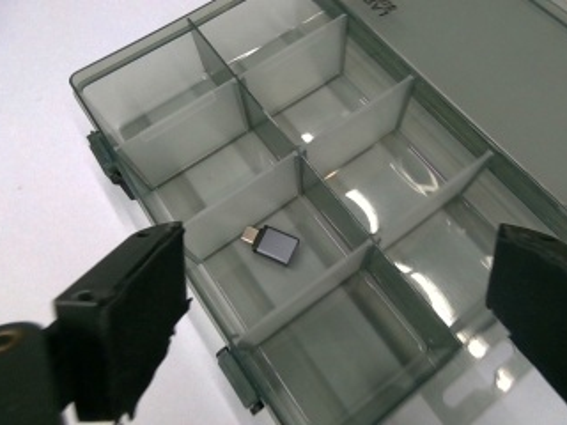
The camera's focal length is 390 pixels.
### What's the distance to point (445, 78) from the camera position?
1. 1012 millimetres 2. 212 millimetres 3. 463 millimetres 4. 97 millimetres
2

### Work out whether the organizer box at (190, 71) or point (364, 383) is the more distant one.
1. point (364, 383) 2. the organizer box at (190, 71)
2

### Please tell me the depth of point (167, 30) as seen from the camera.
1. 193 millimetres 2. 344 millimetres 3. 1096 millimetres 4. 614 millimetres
1

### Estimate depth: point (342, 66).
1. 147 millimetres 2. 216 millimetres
2

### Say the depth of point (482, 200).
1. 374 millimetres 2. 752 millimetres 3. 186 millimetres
3

